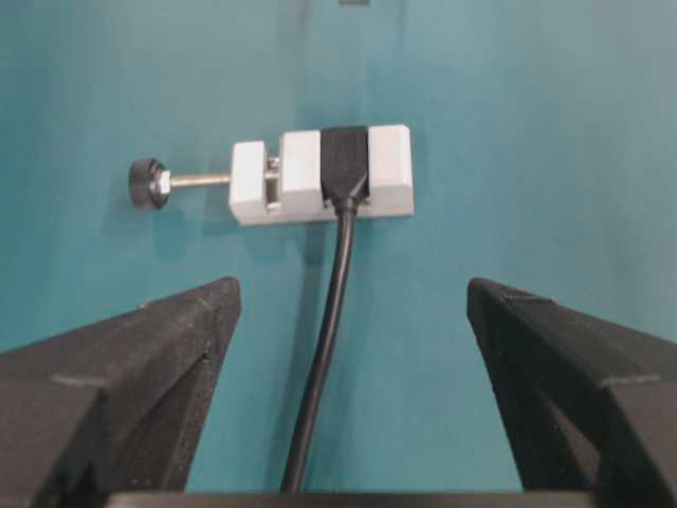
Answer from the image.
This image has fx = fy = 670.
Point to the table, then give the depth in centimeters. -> (529, 127), 26.9 cm
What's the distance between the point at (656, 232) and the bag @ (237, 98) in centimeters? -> No bag in view, so I can't say.
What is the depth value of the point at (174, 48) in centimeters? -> ~31.2 cm
